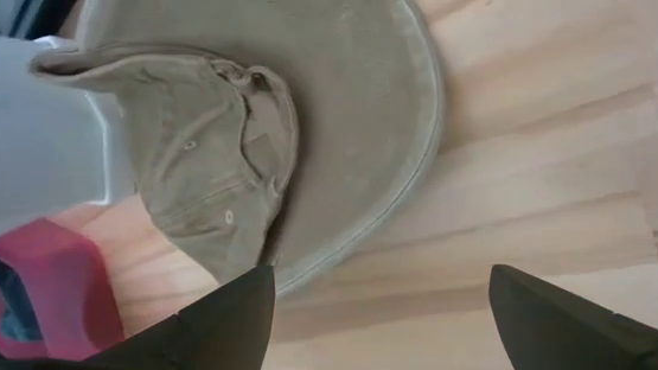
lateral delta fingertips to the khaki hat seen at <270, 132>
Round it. Maybe 5 centimeters left.
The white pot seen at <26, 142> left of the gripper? Yes.
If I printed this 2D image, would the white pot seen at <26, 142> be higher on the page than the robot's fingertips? Yes.
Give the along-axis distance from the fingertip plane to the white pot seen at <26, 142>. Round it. The white pot seen at <26, 142> is 13 centimeters ahead.
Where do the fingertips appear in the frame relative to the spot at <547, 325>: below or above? The fingertips appear above the spot at <547, 325> in the frame.
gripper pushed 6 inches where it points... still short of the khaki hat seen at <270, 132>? No.
